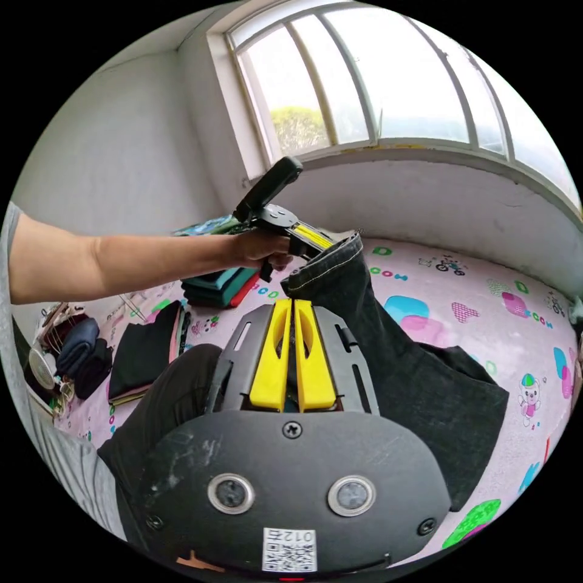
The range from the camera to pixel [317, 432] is 0.04 m.
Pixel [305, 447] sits 0.04 m from the camera.
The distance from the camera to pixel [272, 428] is 0.04 m.
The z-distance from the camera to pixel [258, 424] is 0.04 m.
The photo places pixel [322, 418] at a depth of 0.05 m.
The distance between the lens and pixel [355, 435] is 0.04 m.
